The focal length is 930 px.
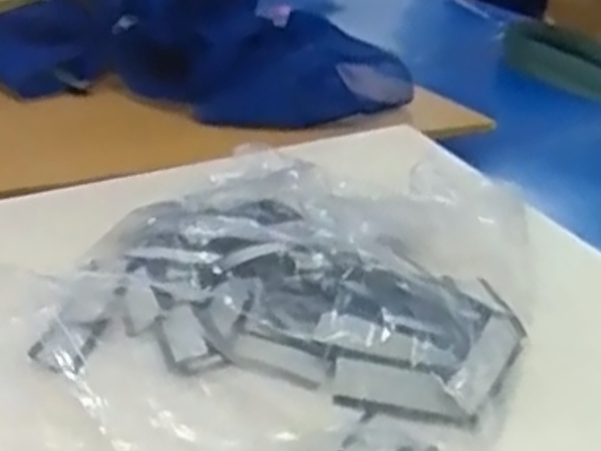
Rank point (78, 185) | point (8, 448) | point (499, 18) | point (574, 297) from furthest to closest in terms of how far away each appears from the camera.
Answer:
point (499, 18)
point (78, 185)
point (574, 297)
point (8, 448)

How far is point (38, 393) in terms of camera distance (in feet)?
1.430

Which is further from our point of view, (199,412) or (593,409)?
(593,409)

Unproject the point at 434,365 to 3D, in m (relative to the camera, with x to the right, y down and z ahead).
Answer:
(0.062, 0.065, 0.457)

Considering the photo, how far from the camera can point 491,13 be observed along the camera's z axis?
1.267 m

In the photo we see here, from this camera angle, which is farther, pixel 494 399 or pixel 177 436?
pixel 494 399

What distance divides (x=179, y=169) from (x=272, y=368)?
0.222 metres

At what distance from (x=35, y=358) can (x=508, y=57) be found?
834 mm

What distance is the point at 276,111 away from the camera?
0.795 m

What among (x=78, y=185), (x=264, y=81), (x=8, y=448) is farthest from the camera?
(x=264, y=81)

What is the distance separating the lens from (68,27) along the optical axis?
2.994ft

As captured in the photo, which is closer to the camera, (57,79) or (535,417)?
(535,417)

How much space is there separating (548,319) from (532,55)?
0.687 meters

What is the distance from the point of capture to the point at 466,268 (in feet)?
1.756

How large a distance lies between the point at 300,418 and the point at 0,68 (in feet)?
1.866

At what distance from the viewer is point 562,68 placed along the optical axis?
1.114 m

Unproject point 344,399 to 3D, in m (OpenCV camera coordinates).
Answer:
(0.020, 0.080, 0.448)

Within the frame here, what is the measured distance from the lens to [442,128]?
0.780 m

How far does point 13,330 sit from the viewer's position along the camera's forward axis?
0.459 metres

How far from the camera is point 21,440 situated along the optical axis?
0.411m

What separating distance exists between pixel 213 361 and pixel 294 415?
0.053 m

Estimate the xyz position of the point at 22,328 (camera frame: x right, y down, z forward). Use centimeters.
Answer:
(-13.9, 5.2, 46.0)

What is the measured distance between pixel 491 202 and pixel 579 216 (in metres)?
0.237
